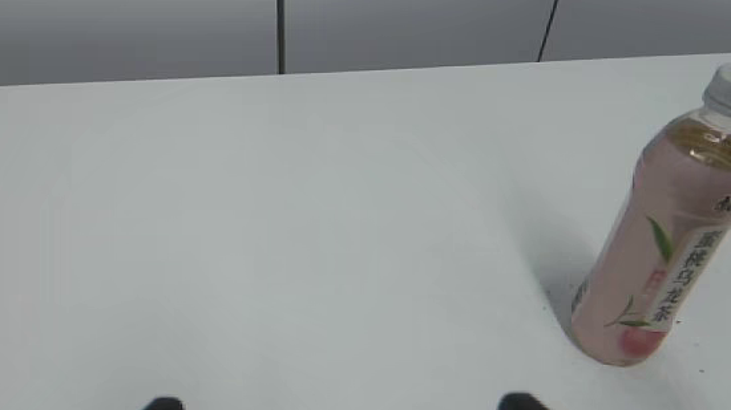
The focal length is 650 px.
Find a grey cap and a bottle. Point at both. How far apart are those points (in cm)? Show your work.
Grey cap: pixel (727, 94), depth: about 34.3 cm
Bottle: pixel (691, 187), depth: about 36.2 cm
Difference across the image: about 4.7 cm
Depth difference = 36.2 - 34.3 = 1.9 cm
Total distance = sqrt(difference across the image^2 + depth difference^2) = sqrt(4.7^2 + 1.9^2) = 5.1 cm
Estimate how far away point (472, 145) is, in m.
0.648
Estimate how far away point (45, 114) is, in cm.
66.0
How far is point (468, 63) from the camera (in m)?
0.854
